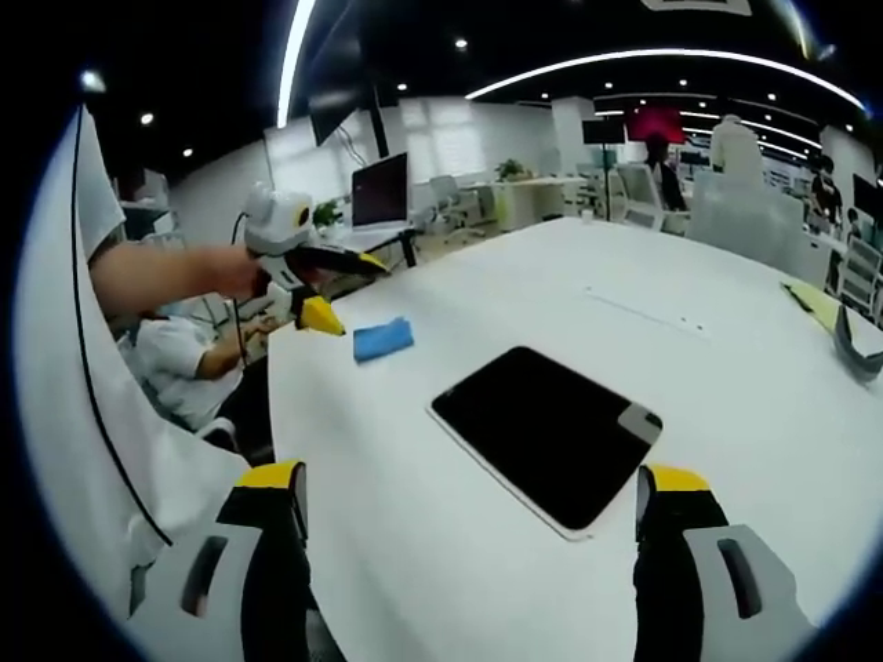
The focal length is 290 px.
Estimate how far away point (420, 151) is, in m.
3.998
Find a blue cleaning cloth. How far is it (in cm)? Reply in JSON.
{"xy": [373, 341], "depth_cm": 48.2}
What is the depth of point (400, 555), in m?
0.189
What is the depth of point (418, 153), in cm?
400.3
